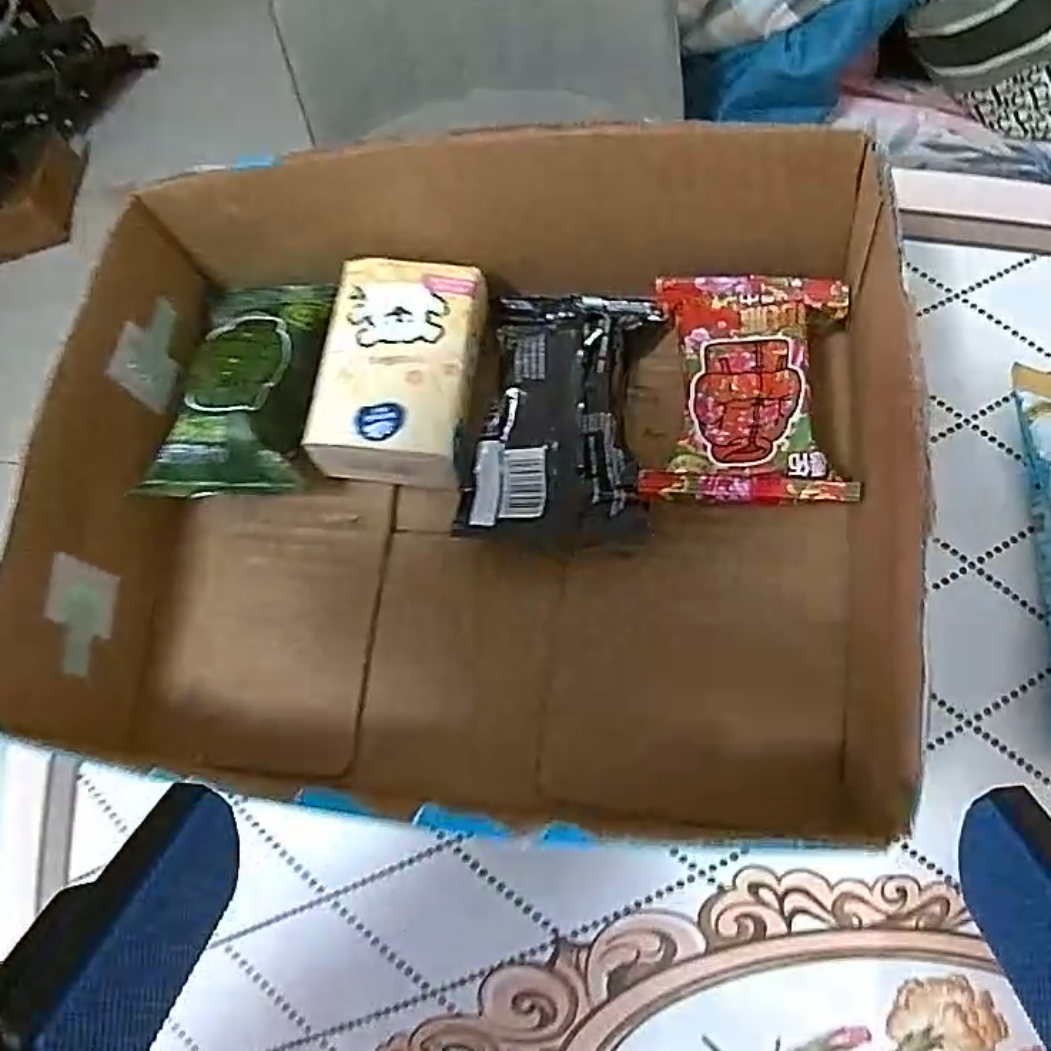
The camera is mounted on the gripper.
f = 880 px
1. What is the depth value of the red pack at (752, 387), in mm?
~343 millimeters.
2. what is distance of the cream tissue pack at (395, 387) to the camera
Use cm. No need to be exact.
~35 centimeters.
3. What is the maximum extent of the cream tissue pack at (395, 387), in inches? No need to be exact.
~4 inches.
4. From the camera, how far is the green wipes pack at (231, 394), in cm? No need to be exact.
~36 centimeters.
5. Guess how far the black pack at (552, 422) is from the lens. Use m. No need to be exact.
~0.36 meters.
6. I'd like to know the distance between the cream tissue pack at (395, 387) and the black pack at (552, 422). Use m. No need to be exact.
~0.07 meters.
